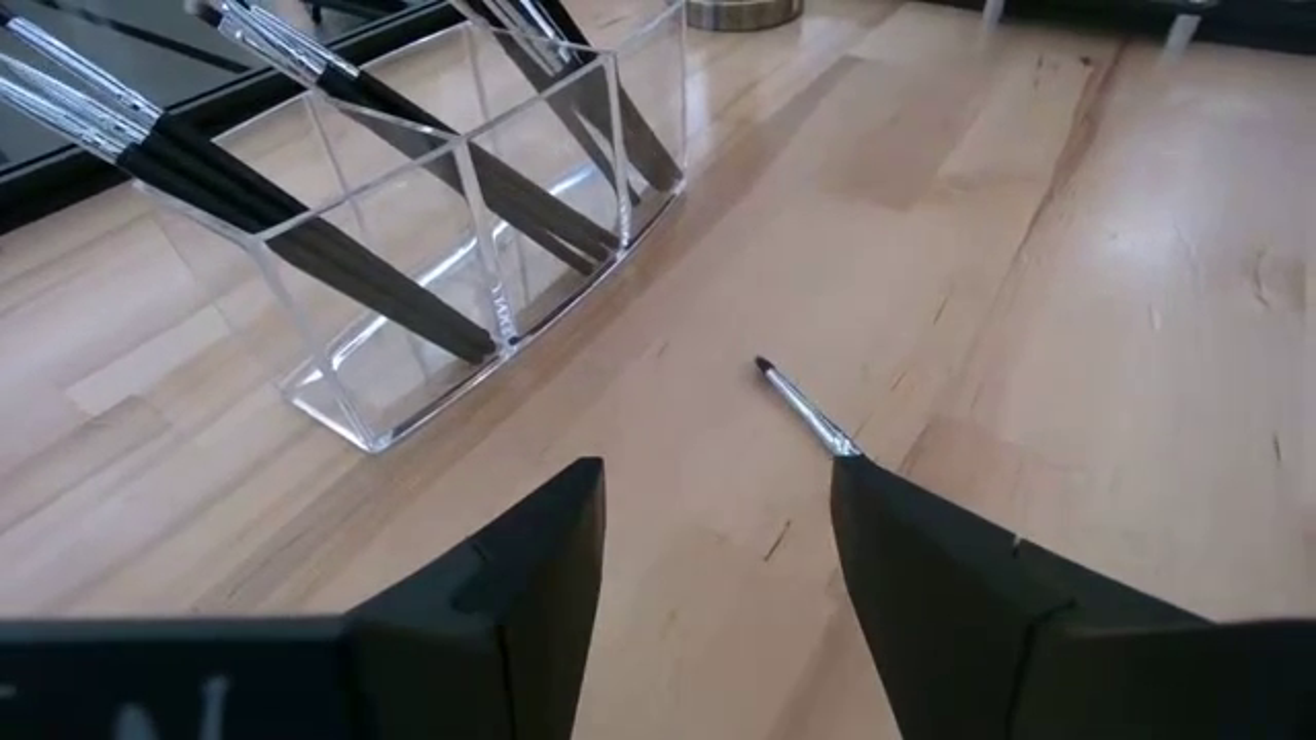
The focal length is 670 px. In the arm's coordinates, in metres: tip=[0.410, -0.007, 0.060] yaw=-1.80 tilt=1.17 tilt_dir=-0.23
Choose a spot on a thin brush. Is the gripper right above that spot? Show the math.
Thin brush: at (833, 438)
Spot straight below the gripper: (707, 666)
Error right in the picture ≈ 0.040 m
Error up in the picture ≈ 0.066 m
Picture right, in the arm's axes = (cos(yaw), sin(yaw)) = (cos(-1.80), sin(-1.80)) = (-0.227, -0.974)
Picture up, in the arm's axes = (-sin(yaw), cos(yaw)) = (0.974, -0.227)
Move = error right * picture right + error up * picture up = 0.040 * (-0.227, -0.974) + 0.066 * (0.974, -0.227) = (0.055, -0.054) m
Target = tip + move = (0.410, -0.007) + (0.055, -0.054) = (0.465, -0.061) m
Distance to move = sqrt(0.055^2 + (-0.054)^2) = 0.077 m
Lined up (within 0.02 m)? 0.077 >= 0.02, so no
